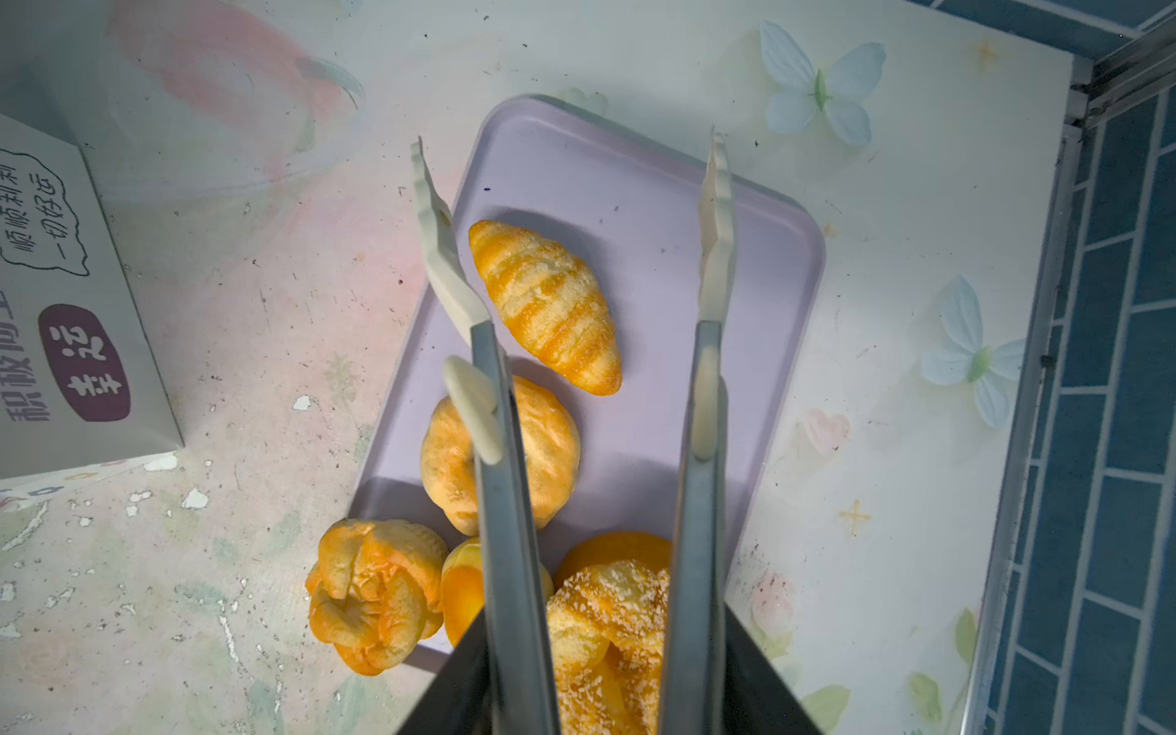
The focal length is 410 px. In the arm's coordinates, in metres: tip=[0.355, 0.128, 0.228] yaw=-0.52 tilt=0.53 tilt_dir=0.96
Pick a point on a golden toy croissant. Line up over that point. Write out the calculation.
Golden toy croissant: at (547, 305)
Going straight down, the gripper lands at: (578, 476)
Offset right in the image: about -0.020 m
Offset up in the image: about 0.107 m
Image right, in the arm's axes = (cos(yaw), sin(yaw)) = (cos(-0.52), sin(-0.52)) = (0.868, -0.497)
Image up, in the arm's axes = (-sin(yaw), cos(yaw)) = (0.497, 0.868)
Move = offset right * image right + offset up * image up = -0.020 * (0.868, -0.497) + 0.107 * (0.497, 0.868) = (0.036, 0.103) m
Goal = tip + move = (0.355, 0.128) + (0.036, 0.103) = (0.391, 0.231) m
Length of the move = sqrt(0.036^2 + 0.103^2) = 0.109 m
Lined up to begin with (within 0.02 m)? 0.109 >= 0.02, so no
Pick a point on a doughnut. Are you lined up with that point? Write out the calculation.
Doughnut: at (553, 446)
Going straight down, the gripper lands at: (578, 476)
Offset right in the image: about -0.018 m
Offset up in the image: about 0.023 m
Image right, in the arm's axes = (cos(yaw), sin(yaw)) = (cos(-0.52), sin(-0.52)) = (0.868, -0.497)
Image up, in the arm's axes = (-sin(yaw), cos(yaw)) = (0.497, 0.868)
Move = offset right * image right + offset up * image up = -0.018 * (0.868, -0.497) + 0.023 * (0.497, 0.868) = (-0.004, 0.029) m
Goal = tip + move = (0.355, 0.128) + (-0.004, 0.029) = (0.351, 0.157) m
Length of the move = sqrt((-0.004)^2 + 0.029^2) = 0.029 m
Lined up (within 0.02 m)? 0.029 >= 0.02, so no
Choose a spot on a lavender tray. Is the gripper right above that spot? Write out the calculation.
Lavender tray: at (668, 222)
Going straight down, the gripper lands at: (578, 476)
Offset right in the image: about 0.069 m
Offset up in the image: about 0.180 m
Image right, in the arm's axes = (cos(yaw), sin(yaw)) = (cos(-0.52), sin(-0.52)) = (0.868, -0.497)
Image up, in the arm's axes = (-sin(yaw), cos(yaw)) = (0.497, 0.868)
Move = offset right * image right + offset up * image up = 0.069 * (0.868, -0.497) + 0.180 * (0.497, 0.868) = (0.149, 0.122) m
Goal = tip + move = (0.355, 0.128) + (0.149, 0.122) = (0.504, 0.250) m
Length of the move = sqrt(0.149^2 + 0.122^2) = 0.193 m
Lined up (within 0.02 m)? 0.193 >= 0.02, so no
